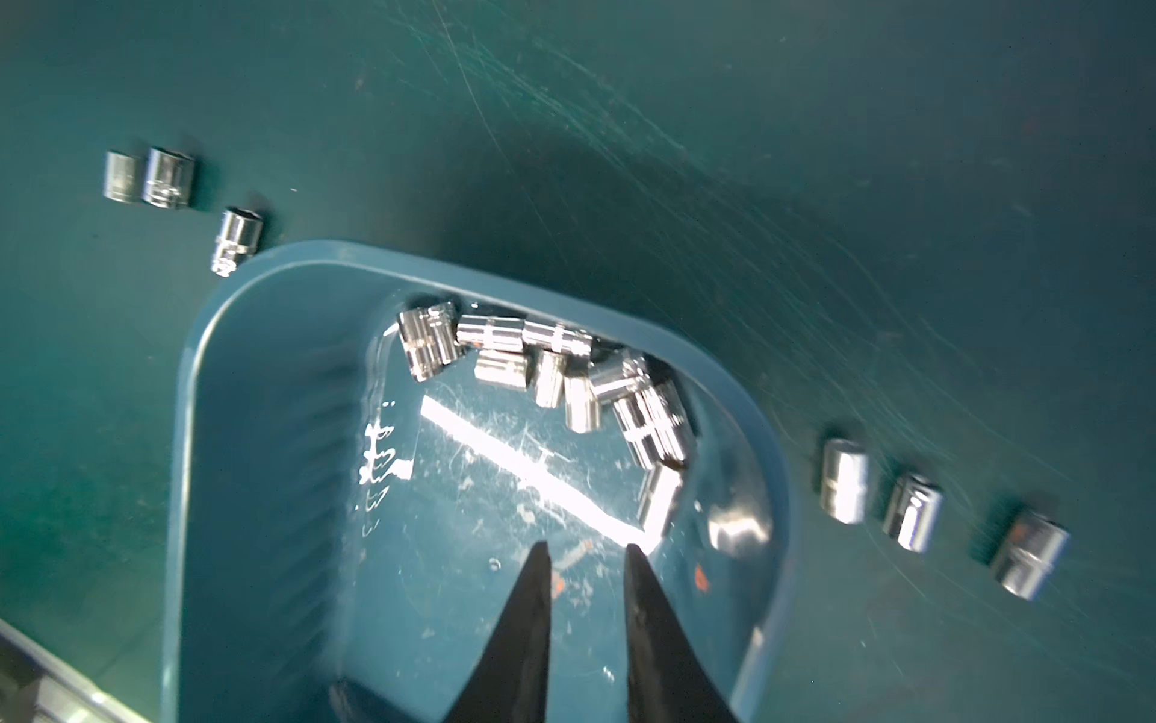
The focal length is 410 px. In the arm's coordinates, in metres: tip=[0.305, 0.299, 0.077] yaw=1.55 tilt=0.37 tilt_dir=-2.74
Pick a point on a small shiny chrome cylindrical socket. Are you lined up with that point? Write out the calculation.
Small shiny chrome cylindrical socket: pixel (1033, 543)
Spot straight below the gripper: (603, 469)
Offset right in the picture ≈ 0.144 m
Offset up in the picture ≈ -0.015 m
Picture right, in the arm's axes = (cos(yaw), sin(yaw)) = (cos(1.55), sin(1.55)) = (0.021, 1.000)
Picture up, in the arm's axes = (-sin(yaw), cos(yaw)) = (-1.000, 0.021)
Move = offset right · picture right + offset up · picture up = 0.144 · (0.021, 1.000) + (-0.015) · (-1.000, 0.021) = (0.018, 0.144) m
Target = tip + move = (0.305, 0.299) + (0.018, 0.144) = (0.323, 0.443) m
Distance to move = √(0.018² + 0.144²) = 0.145 m
Lined up (within 0.02 m)? 0.145 ≥ 0.02, so no
